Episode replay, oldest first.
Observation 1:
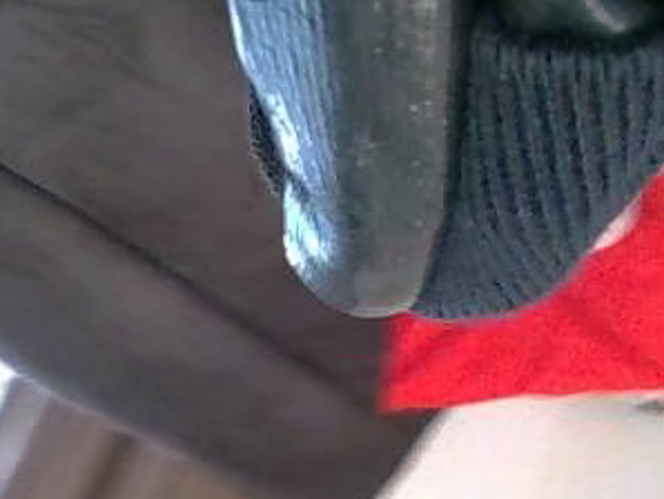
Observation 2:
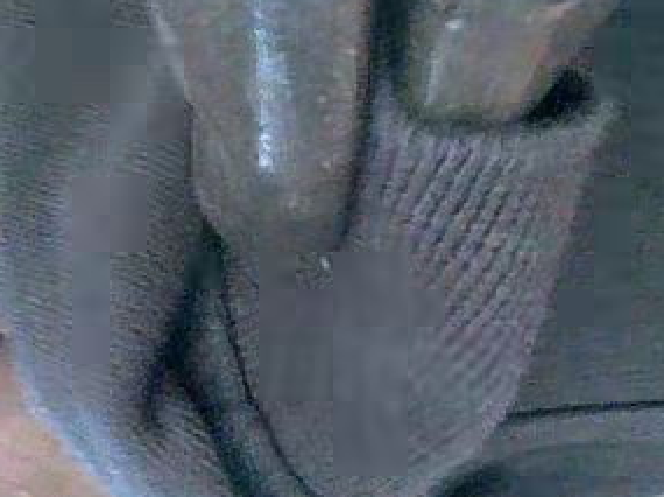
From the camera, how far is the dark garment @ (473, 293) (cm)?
6.6
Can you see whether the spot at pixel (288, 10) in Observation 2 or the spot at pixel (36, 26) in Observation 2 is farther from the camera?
spot at pixel (36, 26) in Observation 2
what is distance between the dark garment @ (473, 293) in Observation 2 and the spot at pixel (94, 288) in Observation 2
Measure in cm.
3.8
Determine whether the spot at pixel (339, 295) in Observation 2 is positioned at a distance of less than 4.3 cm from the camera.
no
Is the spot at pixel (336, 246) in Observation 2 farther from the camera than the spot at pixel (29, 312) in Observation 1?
no
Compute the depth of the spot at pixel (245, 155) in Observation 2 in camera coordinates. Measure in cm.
6.3
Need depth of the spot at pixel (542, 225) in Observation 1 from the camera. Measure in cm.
7.2
